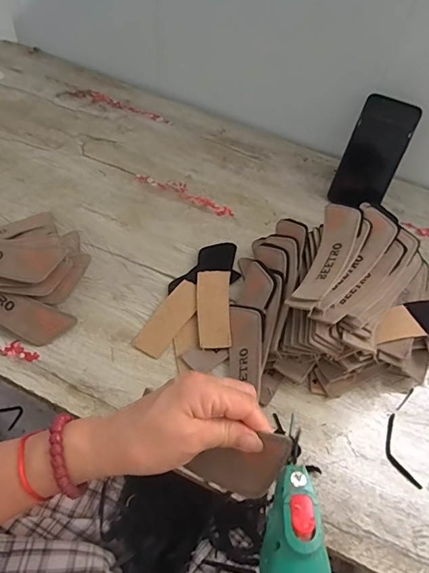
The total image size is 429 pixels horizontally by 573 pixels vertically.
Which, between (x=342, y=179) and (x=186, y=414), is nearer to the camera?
(x=186, y=414)

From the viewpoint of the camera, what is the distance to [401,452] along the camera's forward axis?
0.475m

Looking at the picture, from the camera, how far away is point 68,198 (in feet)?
2.185

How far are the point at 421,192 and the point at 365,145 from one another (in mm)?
151

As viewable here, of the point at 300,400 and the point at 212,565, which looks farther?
the point at 300,400

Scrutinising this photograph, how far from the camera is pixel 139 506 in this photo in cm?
47.0

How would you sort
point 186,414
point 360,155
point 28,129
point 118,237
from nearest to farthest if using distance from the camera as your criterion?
point 186,414, point 118,237, point 360,155, point 28,129

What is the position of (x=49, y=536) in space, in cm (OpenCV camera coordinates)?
(-16.2, 24.5, 42.6)

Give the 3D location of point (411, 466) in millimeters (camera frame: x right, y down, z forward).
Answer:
(212, 193, 466)

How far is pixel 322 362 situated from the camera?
0.510m

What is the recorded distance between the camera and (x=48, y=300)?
51.9 centimetres

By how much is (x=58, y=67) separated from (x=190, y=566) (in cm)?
92.8

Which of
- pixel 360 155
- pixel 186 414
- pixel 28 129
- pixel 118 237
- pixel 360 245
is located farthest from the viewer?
pixel 28 129

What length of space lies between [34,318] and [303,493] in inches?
14.70

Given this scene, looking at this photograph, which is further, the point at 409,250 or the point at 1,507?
the point at 409,250

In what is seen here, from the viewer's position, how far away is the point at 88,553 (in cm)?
41.8

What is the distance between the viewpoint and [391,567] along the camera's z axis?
40.8cm

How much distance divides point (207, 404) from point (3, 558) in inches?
10.56

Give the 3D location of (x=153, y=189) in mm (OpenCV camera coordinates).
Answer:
(-99, -156, 700)

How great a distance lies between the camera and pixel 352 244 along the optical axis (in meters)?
0.519

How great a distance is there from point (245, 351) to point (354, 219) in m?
0.212

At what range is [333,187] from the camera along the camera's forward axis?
0.715 metres

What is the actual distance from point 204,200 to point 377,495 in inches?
18.31
